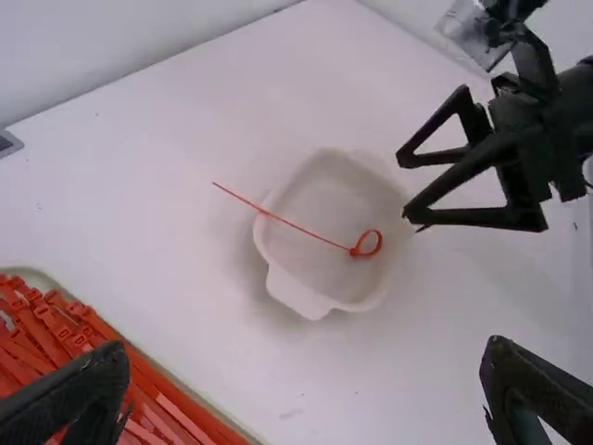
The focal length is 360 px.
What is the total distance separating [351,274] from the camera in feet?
1.25

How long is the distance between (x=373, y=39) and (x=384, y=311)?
608 millimetres

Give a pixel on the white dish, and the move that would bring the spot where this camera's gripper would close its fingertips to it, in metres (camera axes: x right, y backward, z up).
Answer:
[301,300], offset (-0.003, -0.204, -0.027)

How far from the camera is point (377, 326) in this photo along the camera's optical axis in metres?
0.36

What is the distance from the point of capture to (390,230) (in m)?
0.42

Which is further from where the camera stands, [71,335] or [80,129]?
[80,129]

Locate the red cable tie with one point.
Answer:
(353, 251)

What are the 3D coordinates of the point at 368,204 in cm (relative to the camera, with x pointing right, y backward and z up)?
(7.8, -44.1, 2.6)

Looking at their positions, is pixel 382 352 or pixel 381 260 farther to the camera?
pixel 381 260

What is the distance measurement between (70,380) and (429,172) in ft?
1.73

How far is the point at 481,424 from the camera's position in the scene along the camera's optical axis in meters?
0.33

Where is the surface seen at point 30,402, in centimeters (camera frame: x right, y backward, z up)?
(-4.8, -6.3, -3.1)

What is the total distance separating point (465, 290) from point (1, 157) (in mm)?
498

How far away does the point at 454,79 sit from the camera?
0.76 metres

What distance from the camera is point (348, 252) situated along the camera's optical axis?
15.60 inches

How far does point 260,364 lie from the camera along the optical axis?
0.30m

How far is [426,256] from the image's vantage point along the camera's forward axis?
0.43 meters

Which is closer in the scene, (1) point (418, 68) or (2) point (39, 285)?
(2) point (39, 285)

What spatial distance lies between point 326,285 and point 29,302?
24.6 centimetres
